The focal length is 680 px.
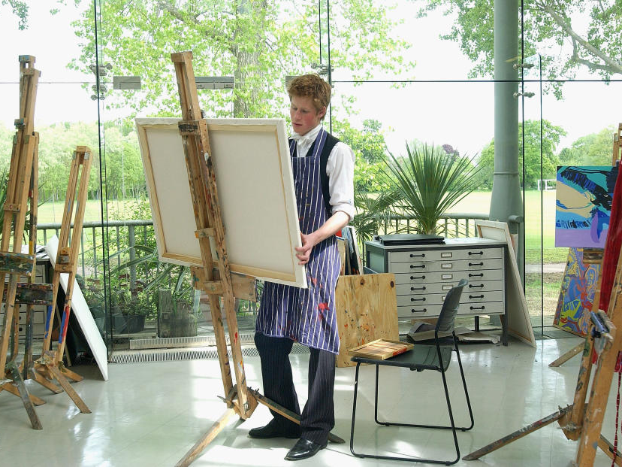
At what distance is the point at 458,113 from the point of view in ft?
16.8

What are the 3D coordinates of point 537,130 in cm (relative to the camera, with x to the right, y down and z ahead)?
(170, -77, 510)

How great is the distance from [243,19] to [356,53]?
2.83 ft

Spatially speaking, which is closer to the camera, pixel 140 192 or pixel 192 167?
pixel 192 167

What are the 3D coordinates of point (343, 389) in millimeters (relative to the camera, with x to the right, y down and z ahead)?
(187, 892, 3888)

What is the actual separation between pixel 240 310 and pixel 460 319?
168cm

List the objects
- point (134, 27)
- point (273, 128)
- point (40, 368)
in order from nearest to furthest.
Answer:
point (273, 128) → point (40, 368) → point (134, 27)

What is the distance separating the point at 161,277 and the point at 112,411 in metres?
1.44

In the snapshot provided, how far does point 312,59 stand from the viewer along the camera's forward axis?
496 cm

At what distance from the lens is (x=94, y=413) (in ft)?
11.6

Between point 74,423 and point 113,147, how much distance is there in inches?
81.1

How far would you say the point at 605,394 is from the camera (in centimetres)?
206

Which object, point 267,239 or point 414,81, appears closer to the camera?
point 267,239

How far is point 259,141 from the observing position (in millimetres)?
2472

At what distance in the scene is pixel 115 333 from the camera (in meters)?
4.81

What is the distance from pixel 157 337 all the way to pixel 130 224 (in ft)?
2.73

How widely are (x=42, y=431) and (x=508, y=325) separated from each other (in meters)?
3.33

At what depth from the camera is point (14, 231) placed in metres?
3.29

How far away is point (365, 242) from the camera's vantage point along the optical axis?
16.4 feet

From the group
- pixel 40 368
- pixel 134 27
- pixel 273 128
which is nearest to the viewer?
pixel 273 128

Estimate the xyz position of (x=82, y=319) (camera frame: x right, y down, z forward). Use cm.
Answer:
(-138, 52, 409)

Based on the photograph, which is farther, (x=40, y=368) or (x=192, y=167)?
(x=40, y=368)

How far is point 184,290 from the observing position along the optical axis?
490 centimetres
